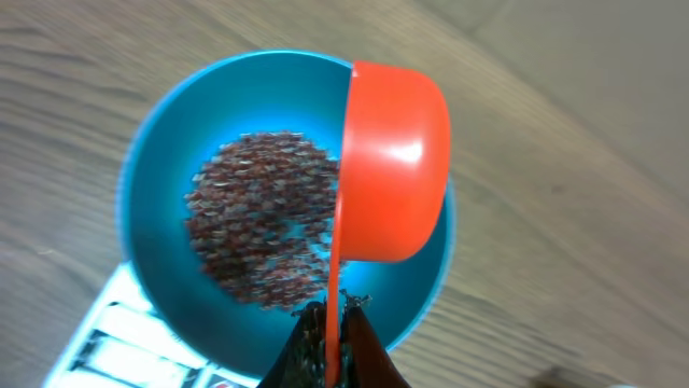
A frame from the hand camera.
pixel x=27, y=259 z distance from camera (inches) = 8.4
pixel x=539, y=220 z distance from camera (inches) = 14.0
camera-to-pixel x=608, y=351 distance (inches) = 13.7
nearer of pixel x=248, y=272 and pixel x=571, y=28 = pixel x=248, y=272
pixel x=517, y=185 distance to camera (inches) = 14.0
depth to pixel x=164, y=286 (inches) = 6.4
